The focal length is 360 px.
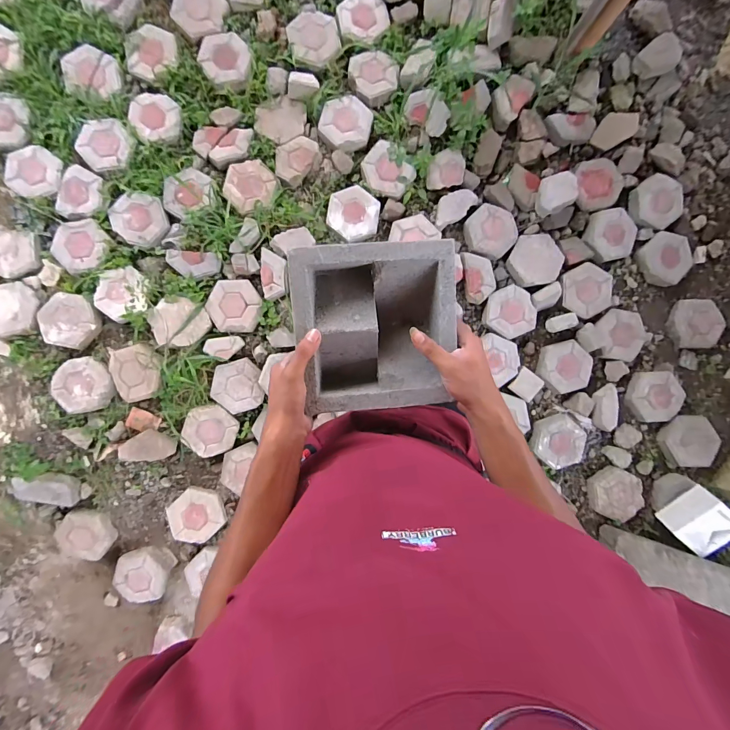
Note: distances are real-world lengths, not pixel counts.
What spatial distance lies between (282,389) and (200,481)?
128.2 centimetres

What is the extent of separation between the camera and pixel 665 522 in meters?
1.57

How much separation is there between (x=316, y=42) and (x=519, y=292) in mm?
1266

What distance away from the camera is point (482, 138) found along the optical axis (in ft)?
4.71

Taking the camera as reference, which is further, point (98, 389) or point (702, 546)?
point (702, 546)

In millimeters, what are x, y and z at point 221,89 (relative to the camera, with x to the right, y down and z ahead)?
(-554, -1064, 1396)

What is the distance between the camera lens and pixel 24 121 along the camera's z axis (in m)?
1.38

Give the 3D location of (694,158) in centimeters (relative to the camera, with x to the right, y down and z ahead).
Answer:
(134.8, -84.7, 148.0)

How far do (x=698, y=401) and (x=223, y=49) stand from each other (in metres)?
2.44

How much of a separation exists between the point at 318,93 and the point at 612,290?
4.701ft

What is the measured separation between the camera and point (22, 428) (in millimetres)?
1367

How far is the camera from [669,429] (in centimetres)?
153.2

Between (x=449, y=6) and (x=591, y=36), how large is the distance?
21.30 inches

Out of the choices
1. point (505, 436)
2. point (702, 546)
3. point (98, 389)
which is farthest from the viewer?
point (702, 546)

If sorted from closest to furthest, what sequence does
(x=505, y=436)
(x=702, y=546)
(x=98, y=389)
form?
(x=505, y=436) < (x=98, y=389) < (x=702, y=546)

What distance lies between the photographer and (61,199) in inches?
54.46

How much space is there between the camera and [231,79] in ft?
4.55

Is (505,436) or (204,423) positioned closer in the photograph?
(505,436)

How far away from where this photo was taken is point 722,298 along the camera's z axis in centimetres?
159.6

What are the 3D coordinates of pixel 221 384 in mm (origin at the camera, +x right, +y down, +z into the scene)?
(-556, 76, 1403)

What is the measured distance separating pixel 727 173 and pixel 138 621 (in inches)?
123.40

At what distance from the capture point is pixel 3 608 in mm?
1476

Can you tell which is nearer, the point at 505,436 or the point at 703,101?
the point at 505,436
